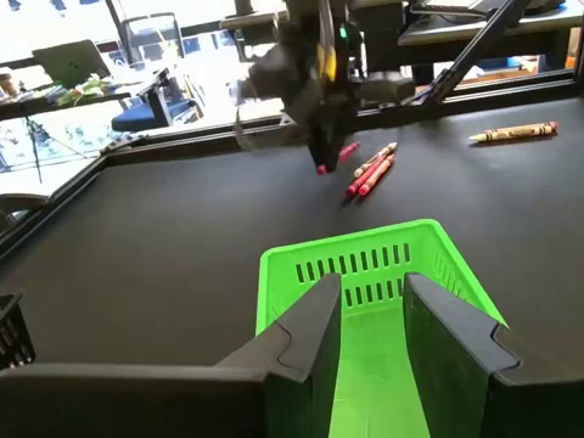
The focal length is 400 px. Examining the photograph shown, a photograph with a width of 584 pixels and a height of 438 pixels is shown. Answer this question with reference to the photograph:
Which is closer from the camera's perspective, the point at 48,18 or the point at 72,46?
the point at 72,46

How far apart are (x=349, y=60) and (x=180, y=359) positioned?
293 mm

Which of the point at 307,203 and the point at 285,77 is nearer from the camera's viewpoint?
the point at 285,77

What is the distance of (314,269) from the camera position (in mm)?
249

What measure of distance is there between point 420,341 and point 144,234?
395mm

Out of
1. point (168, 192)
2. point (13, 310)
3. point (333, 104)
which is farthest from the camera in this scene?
point (168, 192)

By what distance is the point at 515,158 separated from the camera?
409 mm

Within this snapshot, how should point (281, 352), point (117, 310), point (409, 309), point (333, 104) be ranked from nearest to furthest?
point (281, 352) → point (409, 309) → point (117, 310) → point (333, 104)

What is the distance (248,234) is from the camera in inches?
15.38

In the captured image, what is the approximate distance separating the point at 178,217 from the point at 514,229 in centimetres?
33.9

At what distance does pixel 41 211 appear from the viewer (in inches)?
19.86

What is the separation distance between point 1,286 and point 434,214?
415 millimetres

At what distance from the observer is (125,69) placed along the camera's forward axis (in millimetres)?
2228

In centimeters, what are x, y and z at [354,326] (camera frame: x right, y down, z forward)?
(4.2, 7.2, 25.8)

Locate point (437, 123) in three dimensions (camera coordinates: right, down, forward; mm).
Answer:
(201, -132, 530)

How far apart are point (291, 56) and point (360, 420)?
272mm

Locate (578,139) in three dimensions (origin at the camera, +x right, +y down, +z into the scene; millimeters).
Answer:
(324, -90, 418)

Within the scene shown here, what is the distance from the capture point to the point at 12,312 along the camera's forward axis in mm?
267

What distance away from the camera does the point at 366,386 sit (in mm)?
221

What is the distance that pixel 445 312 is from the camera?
0.245 ft

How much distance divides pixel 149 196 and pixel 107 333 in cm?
23.5

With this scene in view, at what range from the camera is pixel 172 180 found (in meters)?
0.538

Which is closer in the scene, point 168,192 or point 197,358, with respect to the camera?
point 197,358
